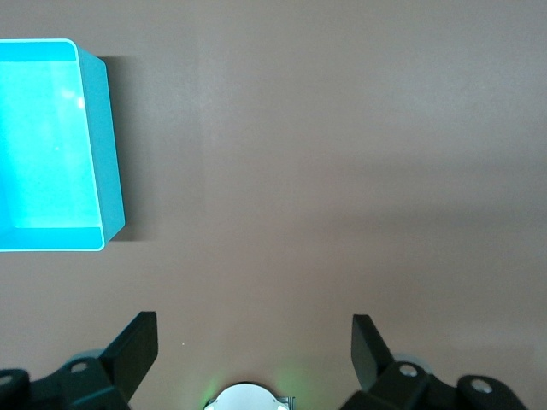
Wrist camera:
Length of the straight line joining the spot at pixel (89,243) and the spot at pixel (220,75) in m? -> 0.365 metres
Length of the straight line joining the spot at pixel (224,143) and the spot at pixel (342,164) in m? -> 0.217 metres
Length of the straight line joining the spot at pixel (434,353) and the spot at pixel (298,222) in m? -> 0.416 metres
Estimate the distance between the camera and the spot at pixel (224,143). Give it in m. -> 0.597 metres
